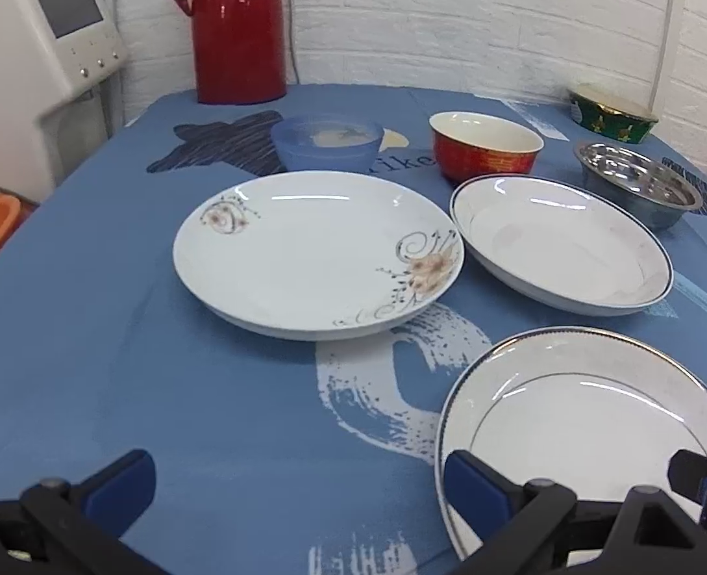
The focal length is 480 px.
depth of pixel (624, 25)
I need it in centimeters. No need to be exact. approx. 69 cm
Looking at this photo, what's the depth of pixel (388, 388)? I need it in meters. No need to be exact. approx. 0.25 m
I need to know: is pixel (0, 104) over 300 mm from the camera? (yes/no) yes
